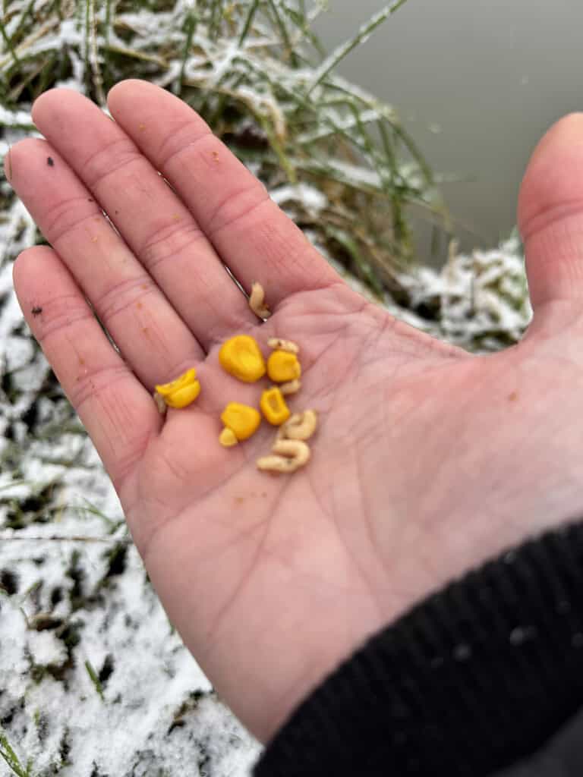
- Length of the straight line joining the yellow corn kernel at (x=243, y=358) and pixel (x=90, y=594)? Tell me briefly.
- 83 millimetres
- I want to know how far pixel (x=90, y=594) is from the camera. Answer in a sentence.
- The depth is 285 millimetres.
- how far away is the maggot at (x=285, y=457) from the camera in this shot
Tell me briefly.
- Looks like 248 millimetres.
- What's the straight distance from pixel (x=13, y=328) over to the maggot at (x=285, y=457)? Answer in a sentence.
- I get 112 millimetres.
- For this image, determine the depth of the yellow corn kernel at (x=243, y=358). Tell me briefly.
- Looks like 264 millimetres.
